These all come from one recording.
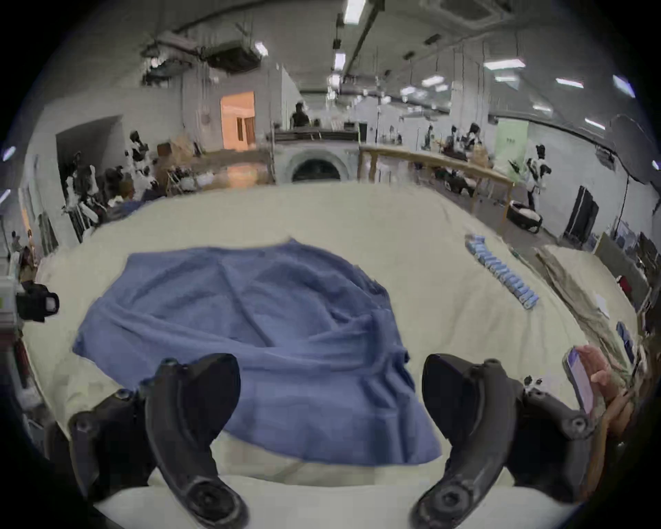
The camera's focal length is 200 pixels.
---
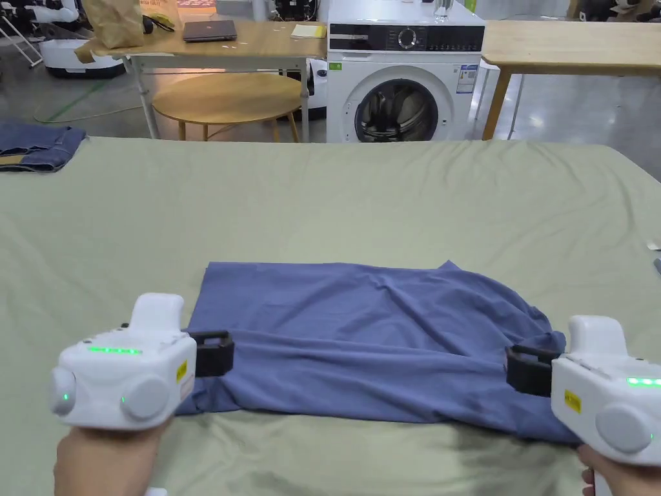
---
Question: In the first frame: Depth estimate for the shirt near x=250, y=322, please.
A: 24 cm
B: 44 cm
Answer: A

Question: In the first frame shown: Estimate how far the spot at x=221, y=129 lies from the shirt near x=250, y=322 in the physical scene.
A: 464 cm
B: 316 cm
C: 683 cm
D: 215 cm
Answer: C

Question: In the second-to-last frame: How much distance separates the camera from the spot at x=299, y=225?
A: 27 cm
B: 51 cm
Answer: B

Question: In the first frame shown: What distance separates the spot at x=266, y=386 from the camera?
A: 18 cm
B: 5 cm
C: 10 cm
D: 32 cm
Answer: A

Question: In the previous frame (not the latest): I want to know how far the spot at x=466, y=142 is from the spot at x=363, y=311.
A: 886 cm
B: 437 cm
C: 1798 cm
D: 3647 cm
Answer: B

